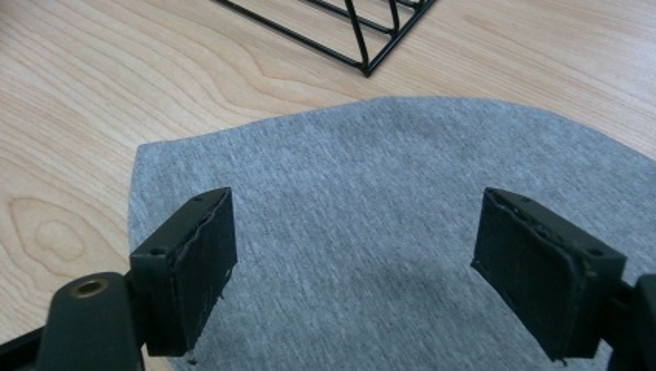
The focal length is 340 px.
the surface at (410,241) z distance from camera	5.2 inches
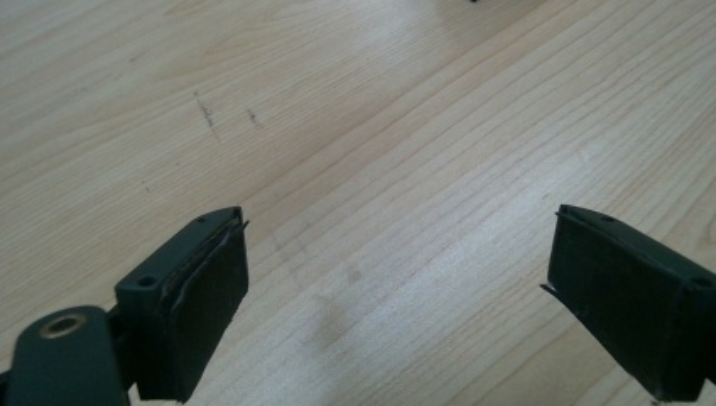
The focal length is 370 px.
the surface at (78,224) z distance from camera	7.0 inches
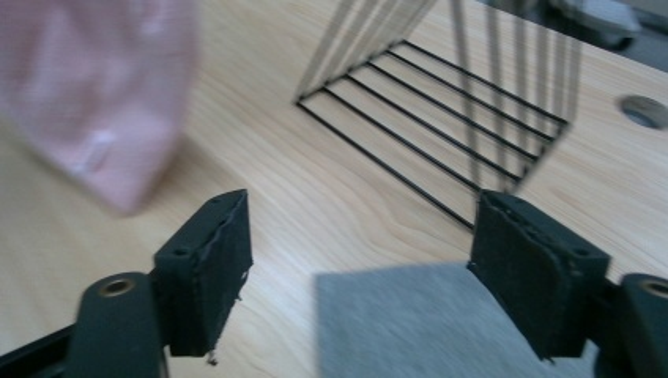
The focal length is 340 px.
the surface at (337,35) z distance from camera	15.1 inches
